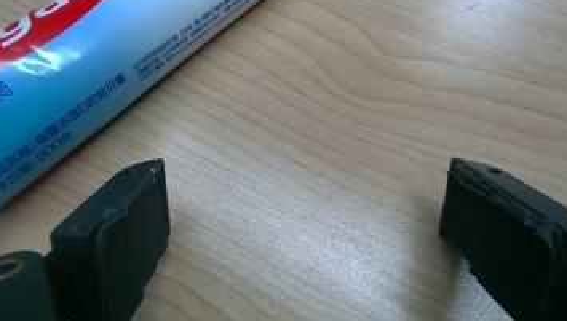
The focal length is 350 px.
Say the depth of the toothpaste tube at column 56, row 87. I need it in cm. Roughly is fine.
9 cm
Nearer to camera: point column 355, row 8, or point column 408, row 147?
Point column 408, row 147
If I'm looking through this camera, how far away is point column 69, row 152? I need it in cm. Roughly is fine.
11 cm
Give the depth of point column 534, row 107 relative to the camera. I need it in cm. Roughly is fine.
13 cm
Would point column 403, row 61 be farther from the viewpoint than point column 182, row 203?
Yes
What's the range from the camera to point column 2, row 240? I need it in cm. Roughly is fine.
10 cm
